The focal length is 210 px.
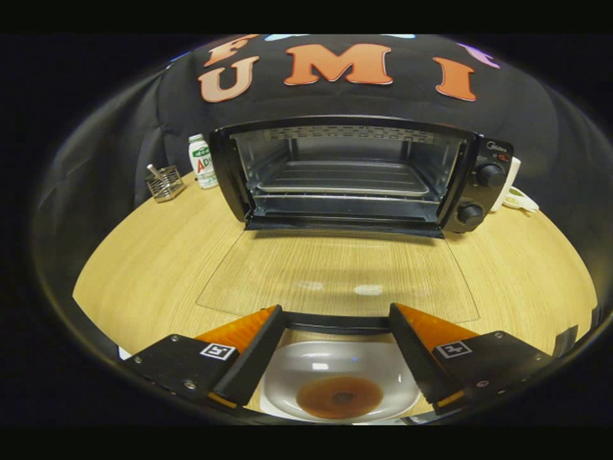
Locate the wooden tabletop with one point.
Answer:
(134,268)

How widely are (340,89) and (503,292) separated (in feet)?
2.511

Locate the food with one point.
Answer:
[340,397]

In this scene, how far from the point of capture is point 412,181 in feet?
0.899

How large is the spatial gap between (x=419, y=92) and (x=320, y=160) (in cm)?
50.1

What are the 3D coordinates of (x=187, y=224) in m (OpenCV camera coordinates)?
(-0.237, -0.015, 0.365)

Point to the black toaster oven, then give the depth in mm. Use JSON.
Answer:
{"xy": [357, 176], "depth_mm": 304}

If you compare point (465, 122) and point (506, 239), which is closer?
point (506, 239)

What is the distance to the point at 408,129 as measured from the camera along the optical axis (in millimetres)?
171

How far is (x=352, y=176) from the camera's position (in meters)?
0.303

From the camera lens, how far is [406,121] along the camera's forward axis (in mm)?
165

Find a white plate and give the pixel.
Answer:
(319, 367)

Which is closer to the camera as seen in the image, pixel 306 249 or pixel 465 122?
pixel 306 249

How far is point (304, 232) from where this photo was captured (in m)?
0.299

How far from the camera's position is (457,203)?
0.200 meters

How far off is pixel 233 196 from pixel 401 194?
0.224 m

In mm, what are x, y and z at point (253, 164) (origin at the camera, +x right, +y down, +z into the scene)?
(-77, -106, 278)

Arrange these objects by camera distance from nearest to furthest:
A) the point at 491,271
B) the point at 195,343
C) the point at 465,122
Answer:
the point at 195,343, the point at 491,271, the point at 465,122

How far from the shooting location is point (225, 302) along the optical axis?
0.668ft

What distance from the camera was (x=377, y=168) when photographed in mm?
335

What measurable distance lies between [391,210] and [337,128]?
0.462ft
